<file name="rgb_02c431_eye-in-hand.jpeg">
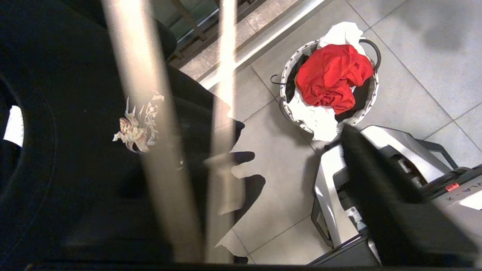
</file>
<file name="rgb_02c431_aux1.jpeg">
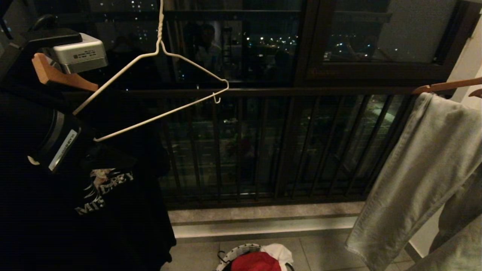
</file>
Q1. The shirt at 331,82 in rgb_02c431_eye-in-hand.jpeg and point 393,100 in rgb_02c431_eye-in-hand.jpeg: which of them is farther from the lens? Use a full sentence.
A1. Of the two, the shirt at 331,82 in rgb_02c431_eye-in-hand.jpeg and point 393,100 in rgb_02c431_eye-in-hand.jpeg, the farther is point 393,100 in rgb_02c431_eye-in-hand.jpeg.

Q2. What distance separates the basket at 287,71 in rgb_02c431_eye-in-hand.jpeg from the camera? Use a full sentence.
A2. The estimated depth of the basket at 287,71 in rgb_02c431_eye-in-hand.jpeg from the camera is 39.1 inches.

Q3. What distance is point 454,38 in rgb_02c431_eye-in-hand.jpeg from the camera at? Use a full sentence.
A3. Along the camera's viewing axis, point 454,38 in rgb_02c431_eye-in-hand.jpeg is 45.0 inches out.

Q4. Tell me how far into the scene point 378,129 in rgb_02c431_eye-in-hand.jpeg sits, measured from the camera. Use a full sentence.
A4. Measured from the camera, point 378,129 in rgb_02c431_eye-in-hand.jpeg is 38.4 inches away.

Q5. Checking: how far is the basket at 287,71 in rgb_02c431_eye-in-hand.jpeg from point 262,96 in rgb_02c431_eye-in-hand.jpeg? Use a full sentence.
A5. The distance separating the basket at 287,71 in rgb_02c431_eye-in-hand.jpeg and point 262,96 in rgb_02c431_eye-in-hand.jpeg is roughly 13.2 inches.

